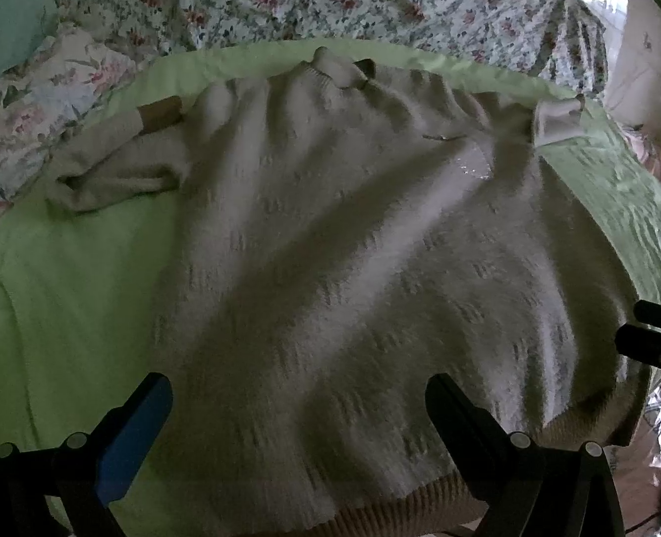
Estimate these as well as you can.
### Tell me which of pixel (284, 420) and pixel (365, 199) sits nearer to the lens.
pixel (284, 420)

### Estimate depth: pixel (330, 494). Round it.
roughly 14 centimetres

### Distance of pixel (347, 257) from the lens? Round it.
roughly 20 centimetres

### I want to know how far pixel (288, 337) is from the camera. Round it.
roughly 17 centimetres

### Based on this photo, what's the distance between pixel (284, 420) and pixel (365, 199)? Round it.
roughly 19 centimetres

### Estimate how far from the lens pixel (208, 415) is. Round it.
roughly 15 centimetres

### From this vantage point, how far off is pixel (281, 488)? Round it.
roughly 13 centimetres

